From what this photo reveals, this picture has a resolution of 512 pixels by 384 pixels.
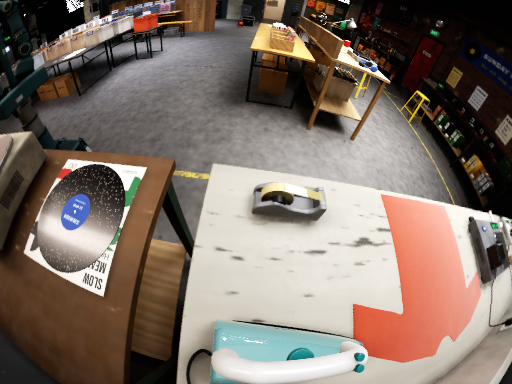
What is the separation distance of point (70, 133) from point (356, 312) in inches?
116.27

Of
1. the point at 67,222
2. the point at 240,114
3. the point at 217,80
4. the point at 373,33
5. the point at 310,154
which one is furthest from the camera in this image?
the point at 373,33

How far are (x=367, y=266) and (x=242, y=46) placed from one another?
16.269ft

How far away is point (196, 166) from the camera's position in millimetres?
1556

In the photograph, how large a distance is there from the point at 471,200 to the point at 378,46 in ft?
18.43

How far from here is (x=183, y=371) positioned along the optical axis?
0.722 ft

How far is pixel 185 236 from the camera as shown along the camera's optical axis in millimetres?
727

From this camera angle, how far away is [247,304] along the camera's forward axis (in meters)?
0.31

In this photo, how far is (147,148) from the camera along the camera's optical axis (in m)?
1.60

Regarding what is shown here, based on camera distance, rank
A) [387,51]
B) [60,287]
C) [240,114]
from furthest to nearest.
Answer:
[387,51] > [240,114] > [60,287]

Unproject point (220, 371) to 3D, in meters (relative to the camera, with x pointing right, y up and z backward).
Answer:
(-0.040, -0.202, -0.155)

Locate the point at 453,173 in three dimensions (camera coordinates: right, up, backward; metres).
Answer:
(3.697, 0.346, -2.373)

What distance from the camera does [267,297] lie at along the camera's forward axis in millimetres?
322

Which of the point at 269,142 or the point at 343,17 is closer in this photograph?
the point at 269,142

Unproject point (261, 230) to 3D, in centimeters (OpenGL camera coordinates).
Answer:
(1.1, -7.8, -39.6)

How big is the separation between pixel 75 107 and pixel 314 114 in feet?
10.99

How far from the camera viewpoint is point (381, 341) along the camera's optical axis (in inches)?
10.83

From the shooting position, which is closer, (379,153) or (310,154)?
(310,154)

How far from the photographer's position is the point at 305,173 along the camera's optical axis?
66.24 inches

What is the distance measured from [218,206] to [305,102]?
2493 mm

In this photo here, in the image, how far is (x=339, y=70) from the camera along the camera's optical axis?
6.463 ft

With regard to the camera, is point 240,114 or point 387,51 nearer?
point 240,114

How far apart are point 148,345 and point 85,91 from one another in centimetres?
372.1
